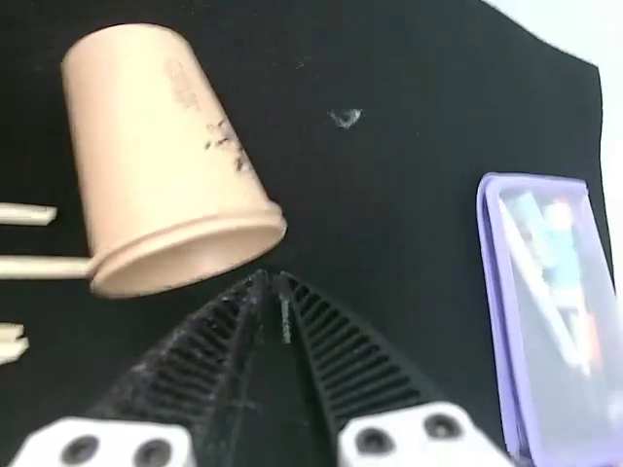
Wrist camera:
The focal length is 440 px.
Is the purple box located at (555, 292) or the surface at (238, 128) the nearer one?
surface at (238, 128)
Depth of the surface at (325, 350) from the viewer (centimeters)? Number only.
10.3
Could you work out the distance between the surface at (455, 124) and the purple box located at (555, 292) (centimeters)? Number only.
14.4
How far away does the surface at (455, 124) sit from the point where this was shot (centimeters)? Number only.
31.9
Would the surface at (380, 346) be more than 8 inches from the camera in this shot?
nope
